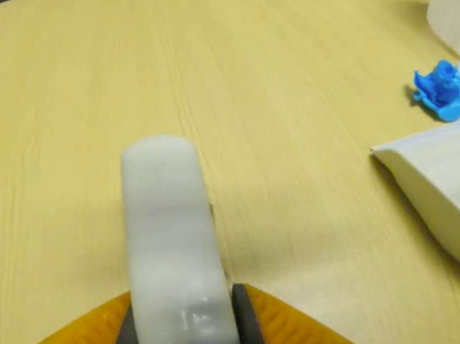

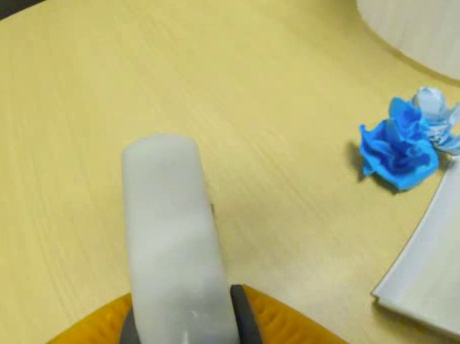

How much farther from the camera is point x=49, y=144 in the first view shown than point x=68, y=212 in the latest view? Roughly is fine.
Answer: 2 inches
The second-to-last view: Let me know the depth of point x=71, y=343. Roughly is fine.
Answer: roughly 3 inches
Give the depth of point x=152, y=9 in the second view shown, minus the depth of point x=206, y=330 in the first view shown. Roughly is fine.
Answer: 8 inches
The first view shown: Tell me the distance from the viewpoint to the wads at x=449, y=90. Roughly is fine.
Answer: roughly 9 inches
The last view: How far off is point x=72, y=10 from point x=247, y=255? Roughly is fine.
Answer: roughly 14 inches
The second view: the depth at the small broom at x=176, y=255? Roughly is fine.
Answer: roughly 5 inches
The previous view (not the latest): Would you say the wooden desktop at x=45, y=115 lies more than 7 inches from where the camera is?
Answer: yep
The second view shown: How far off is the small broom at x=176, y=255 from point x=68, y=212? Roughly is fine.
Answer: roughly 4 inches
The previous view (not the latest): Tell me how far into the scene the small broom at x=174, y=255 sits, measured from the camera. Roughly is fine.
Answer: roughly 5 inches
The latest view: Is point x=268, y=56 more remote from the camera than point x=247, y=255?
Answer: yep
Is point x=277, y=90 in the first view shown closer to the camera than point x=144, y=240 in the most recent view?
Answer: nope
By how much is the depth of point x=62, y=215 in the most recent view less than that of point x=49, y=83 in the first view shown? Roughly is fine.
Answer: 3 inches
